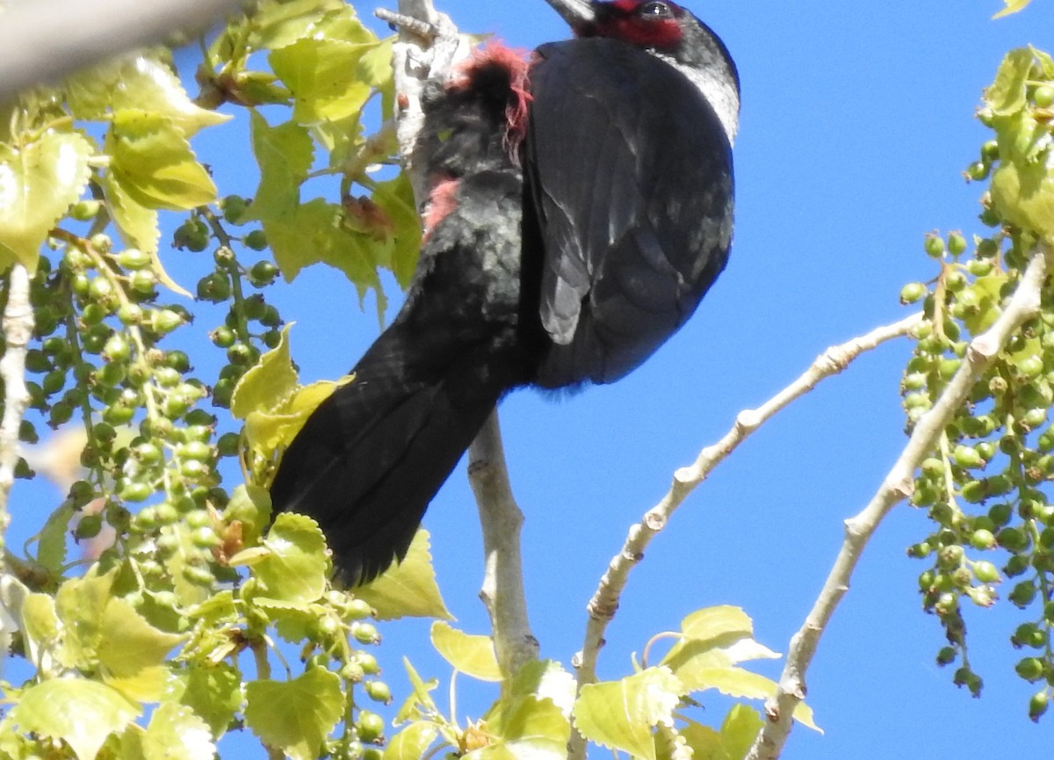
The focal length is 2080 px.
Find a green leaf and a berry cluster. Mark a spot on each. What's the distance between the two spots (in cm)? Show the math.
Green leaf: pixel (137, 93), depth ≈ 63.2 cm
Berry cluster: pixel (234, 292), depth ≈ 67.6 cm
Offset in the image plane ≈ 6.3 cm
Depth offset = 67.6 − 63.2 = 4.4 cm
Total distance = √(offset in the image plane² + depth offset²) = √(6.3² + 4.4²) = 7.7 cm
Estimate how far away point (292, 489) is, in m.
0.750
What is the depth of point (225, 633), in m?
0.600
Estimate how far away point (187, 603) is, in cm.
60.7
